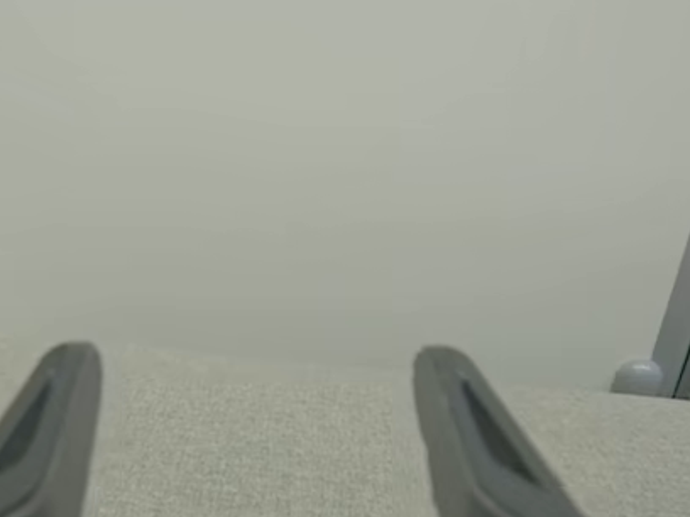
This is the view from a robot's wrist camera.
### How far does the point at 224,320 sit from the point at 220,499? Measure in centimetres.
Close to 42.9 centimetres.

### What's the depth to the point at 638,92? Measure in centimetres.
Roughly 64.1 centimetres from the viewpoint.

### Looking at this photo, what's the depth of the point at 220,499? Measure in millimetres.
Roughly 305 millimetres.

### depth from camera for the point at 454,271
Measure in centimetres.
Estimated at 70.1 centimetres.

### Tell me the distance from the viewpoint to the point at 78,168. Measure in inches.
The camera is 26.8 inches from the point at 78,168.

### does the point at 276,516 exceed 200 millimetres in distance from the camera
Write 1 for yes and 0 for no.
1

